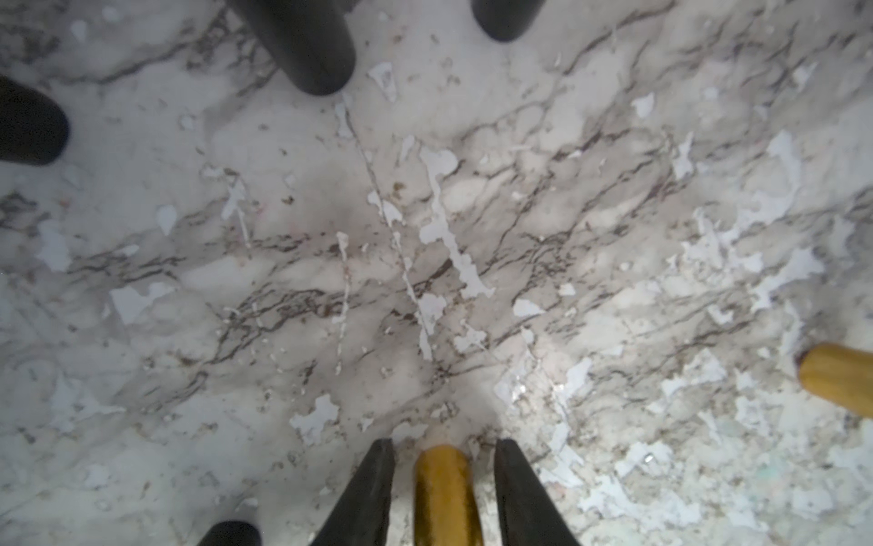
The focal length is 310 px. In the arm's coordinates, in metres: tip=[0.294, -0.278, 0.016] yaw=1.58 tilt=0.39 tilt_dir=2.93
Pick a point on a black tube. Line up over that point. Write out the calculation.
Black tube: pixel (301, 29)
Spot straight below the gripper: (441, 451)
Offset right in the image ≈ -0.029 m
Offset up in the image ≈ 0.099 m
Image right, in the arm's axes = (cos(yaw), sin(yaw)) = (cos(1.58), sin(1.58)) = (-0.009, 1.000)
Image up, in the arm's axes = (-sin(yaw), cos(yaw)) = (-1.000, -0.009)
Move = offset right × image right + offset up × image up = -0.029 × (-0.009, 1.000) + 0.099 × (-1.000, -0.009) = (-0.099, -0.030) m
New position = tip + move = (0.294, -0.278) + (-0.099, -0.030) = (0.195, -0.308) m
Distance to move = √((-0.099)² + (-0.030)²) = 0.103 m
Lined up before moving (within 0.02 m)? 0.103 ≥ 0.02, so no
